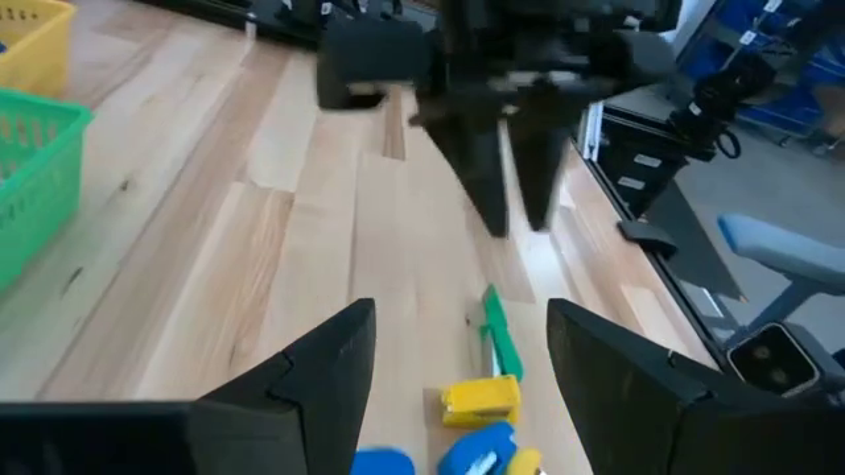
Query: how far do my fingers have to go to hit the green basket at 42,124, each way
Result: 0.210 m left / 0.037 m up / 0.131 m forward
